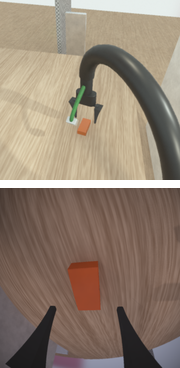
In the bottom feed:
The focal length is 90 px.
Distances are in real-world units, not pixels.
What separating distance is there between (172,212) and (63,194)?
0.506ft

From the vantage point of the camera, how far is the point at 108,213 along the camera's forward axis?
0.091 meters

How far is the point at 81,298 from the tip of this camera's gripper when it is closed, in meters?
0.021

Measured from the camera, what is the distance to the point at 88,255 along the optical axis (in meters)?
0.120

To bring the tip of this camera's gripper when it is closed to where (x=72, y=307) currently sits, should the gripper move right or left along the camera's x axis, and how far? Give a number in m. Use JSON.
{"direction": "left", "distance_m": 0.030}

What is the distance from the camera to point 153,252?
109 mm

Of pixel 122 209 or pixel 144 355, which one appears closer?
pixel 144 355

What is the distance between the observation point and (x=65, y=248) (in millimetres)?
116

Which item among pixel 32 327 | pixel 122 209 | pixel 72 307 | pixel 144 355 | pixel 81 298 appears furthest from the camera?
pixel 32 327

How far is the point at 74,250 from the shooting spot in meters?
0.118

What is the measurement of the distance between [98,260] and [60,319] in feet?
0.560

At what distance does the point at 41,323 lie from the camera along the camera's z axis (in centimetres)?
8.6

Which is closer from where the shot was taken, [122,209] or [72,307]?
[122,209]

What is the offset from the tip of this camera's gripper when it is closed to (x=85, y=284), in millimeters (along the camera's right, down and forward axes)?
(-1, -30, 5)

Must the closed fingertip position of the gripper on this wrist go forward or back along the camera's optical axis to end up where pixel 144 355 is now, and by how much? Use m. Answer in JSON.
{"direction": "back", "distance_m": 0.064}

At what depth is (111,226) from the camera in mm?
98

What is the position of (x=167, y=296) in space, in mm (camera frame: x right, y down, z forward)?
(166, 40, 150)

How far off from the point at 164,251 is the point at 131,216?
7.3cm

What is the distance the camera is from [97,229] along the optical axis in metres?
0.101

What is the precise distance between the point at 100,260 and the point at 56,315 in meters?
0.164

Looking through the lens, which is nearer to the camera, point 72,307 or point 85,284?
point 85,284

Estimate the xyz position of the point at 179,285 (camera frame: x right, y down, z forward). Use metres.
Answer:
(0.192, 0.016, 0.133)

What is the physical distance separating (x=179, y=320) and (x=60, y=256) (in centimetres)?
44.2

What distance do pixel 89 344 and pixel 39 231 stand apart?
1.201ft

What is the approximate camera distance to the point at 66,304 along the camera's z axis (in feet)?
0.561

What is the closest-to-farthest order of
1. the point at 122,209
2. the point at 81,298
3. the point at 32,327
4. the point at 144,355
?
the point at 144,355 → the point at 122,209 → the point at 81,298 → the point at 32,327

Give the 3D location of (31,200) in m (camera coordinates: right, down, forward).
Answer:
(-0.083, -0.108, 0.079)
